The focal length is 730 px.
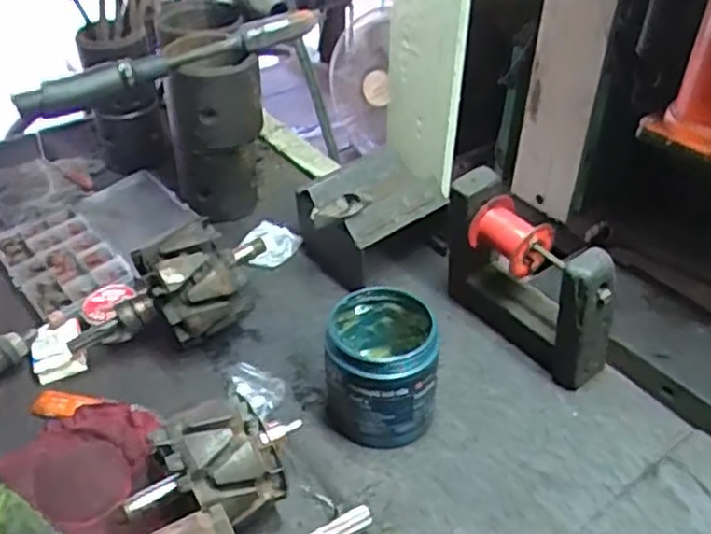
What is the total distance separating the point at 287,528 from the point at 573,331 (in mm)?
280

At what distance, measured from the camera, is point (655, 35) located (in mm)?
809

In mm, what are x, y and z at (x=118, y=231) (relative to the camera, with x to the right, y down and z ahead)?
(-270, -40, 830)

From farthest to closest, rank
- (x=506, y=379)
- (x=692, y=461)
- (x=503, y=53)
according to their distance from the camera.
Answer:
1. (x=503, y=53)
2. (x=506, y=379)
3. (x=692, y=461)

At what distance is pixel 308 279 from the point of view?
785 mm

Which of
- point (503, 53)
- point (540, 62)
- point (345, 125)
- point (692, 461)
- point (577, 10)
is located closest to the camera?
point (692, 461)

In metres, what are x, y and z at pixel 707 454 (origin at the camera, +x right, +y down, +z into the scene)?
(0.294, 0.156, 0.606)

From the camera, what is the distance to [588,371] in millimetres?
640

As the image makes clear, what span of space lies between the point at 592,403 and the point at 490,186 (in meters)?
0.215

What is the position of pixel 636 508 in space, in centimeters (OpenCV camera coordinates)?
(22.1, 18.9, 56.9)

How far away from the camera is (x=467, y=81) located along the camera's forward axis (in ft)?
6.783

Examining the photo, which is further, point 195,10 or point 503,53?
point 503,53

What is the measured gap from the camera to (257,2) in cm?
74.7

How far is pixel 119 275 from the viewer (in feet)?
2.492

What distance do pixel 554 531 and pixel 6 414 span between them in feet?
1.561

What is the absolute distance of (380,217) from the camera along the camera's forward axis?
2.384ft

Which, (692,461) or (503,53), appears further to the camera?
(503,53)

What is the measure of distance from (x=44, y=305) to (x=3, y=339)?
0.087m

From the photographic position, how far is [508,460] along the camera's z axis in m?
0.600

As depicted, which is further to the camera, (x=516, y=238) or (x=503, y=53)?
(x=503, y=53)

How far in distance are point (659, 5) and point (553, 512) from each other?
1.784 feet

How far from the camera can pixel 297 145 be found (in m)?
0.966

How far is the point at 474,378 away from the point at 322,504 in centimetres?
18.6
